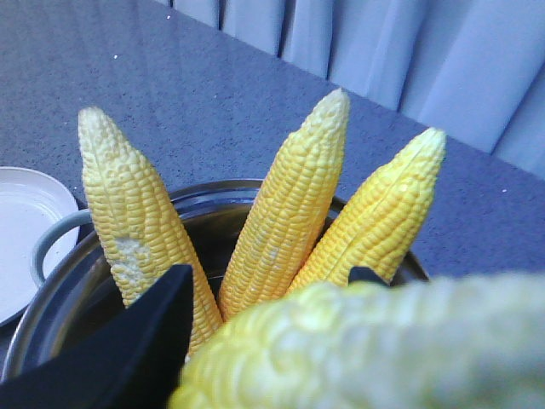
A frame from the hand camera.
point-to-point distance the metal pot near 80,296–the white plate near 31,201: 240 millimeters
